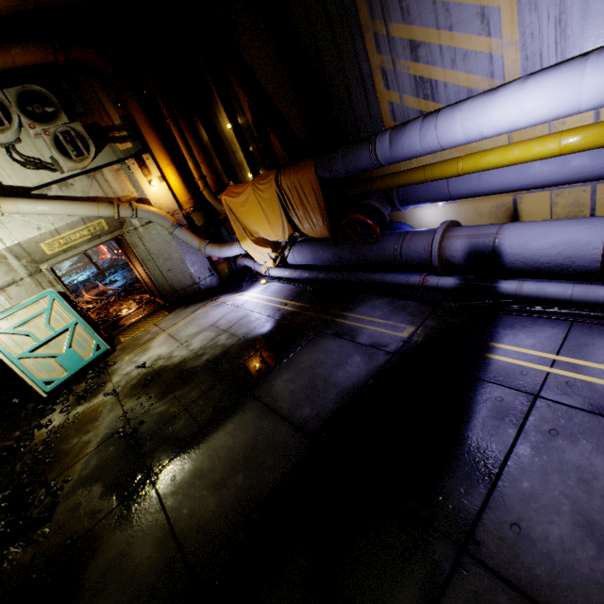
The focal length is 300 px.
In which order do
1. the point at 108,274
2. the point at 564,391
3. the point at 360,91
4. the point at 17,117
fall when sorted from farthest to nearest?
the point at 108,274
the point at 17,117
the point at 360,91
the point at 564,391

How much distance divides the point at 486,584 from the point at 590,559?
61 centimetres

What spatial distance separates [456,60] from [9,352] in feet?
31.6

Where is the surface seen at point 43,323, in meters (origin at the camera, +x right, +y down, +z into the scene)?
(-5.87, 0.48, 6.87)

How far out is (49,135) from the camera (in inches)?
263

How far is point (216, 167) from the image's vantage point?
8703mm

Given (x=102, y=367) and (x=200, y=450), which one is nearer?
(x=200, y=450)

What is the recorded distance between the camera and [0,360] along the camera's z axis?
7.07 metres

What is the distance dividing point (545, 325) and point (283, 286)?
5.18 m

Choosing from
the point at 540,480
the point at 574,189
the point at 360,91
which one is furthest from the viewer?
the point at 360,91

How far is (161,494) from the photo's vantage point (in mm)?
3352

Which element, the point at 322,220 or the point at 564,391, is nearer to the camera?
the point at 564,391

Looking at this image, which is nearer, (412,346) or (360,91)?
(412,346)

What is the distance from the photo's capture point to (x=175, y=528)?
2.95 m

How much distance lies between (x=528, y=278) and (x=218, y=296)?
708 cm

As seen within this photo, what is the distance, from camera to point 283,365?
4.59 metres

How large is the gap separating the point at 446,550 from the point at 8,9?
1110 centimetres

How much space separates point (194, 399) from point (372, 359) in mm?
2791

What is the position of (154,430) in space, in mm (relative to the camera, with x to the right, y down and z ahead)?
(-2149, 1875, 4395)

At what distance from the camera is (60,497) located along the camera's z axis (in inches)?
154

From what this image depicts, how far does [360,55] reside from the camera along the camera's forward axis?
5062mm

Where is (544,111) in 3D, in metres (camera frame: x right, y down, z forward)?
(2.40, -1.89, 3.00)

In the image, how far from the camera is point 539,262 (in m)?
3.69
